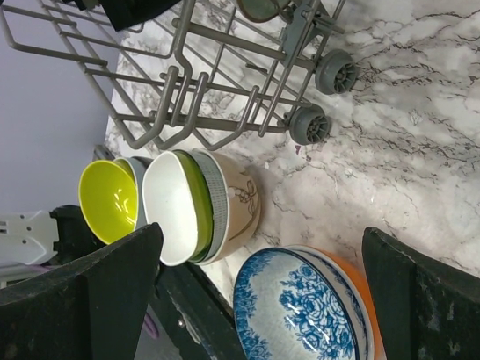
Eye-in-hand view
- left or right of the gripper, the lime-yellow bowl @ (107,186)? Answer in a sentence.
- Compared with the jaws, the lime-yellow bowl @ (107,186) is off to the left.
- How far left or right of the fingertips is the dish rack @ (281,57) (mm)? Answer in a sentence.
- The sideways correction needed to align the end effector with the dish rack @ (281,57) is 12 millimeters right.
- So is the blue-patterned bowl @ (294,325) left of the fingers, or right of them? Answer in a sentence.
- Relative to the gripper, the blue-patterned bowl @ (294,325) is on the right.
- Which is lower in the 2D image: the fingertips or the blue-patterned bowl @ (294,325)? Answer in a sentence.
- The blue-patterned bowl @ (294,325) is lower in the 2D image.
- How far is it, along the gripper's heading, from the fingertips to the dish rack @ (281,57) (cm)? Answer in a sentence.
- Counting only the direction the gripper points, the dish rack @ (281,57) is ahead of the jaw tips by 13.6 centimeters.
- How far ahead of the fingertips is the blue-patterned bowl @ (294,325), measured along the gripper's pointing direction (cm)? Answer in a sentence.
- Only counting the approach direction, the blue-patterned bowl @ (294,325) is forward of the fingertip plane by 1.9 centimeters.
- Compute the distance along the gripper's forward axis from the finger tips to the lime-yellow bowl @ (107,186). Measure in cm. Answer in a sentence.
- The fingertips would draw level with the lime-yellow bowl @ (107,186) after a forward move of 22.0 centimeters.
